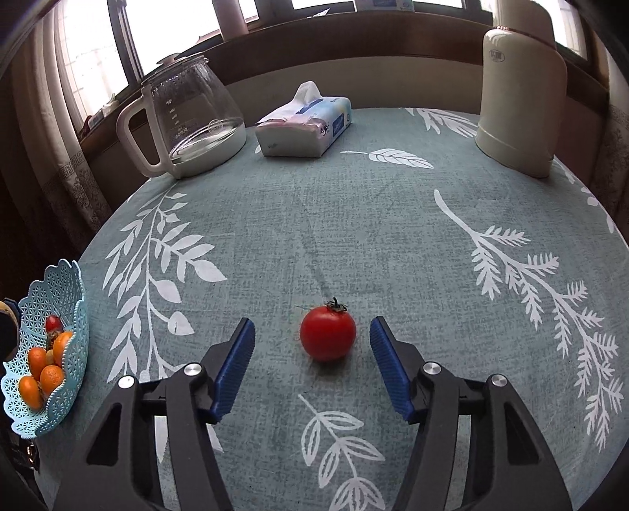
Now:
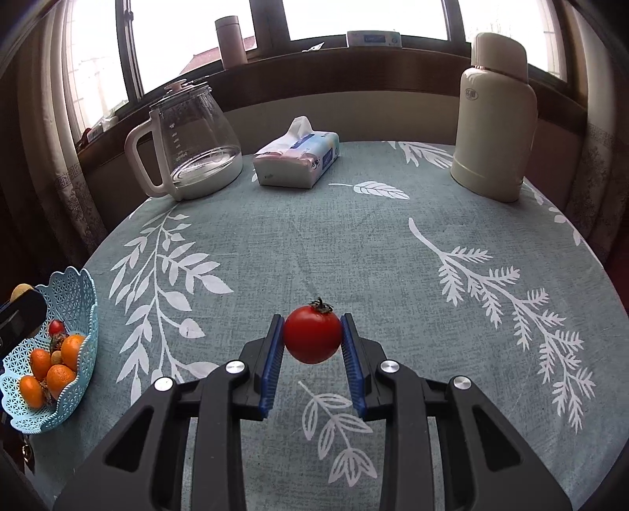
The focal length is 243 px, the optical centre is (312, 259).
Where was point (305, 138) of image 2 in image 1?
[312, 103]
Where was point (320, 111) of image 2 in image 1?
[329, 78]
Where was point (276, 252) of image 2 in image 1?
[278, 231]
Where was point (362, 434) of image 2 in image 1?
[372, 461]
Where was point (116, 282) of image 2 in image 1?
[110, 271]
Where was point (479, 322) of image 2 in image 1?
[518, 321]
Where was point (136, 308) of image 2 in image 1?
[127, 300]
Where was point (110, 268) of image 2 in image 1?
[105, 256]
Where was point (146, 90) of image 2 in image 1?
[145, 72]
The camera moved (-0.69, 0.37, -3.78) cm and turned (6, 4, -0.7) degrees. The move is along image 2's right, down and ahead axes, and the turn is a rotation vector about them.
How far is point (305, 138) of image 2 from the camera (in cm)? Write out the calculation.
Same point in image 1: (312, 103)
Lens distortion: too large to triangulate
Depth ≈ 34.5 cm
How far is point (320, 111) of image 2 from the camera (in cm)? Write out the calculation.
Same point in image 1: (329, 78)
Lens distortion: too large to triangulate
Depth ≈ 50.0 cm
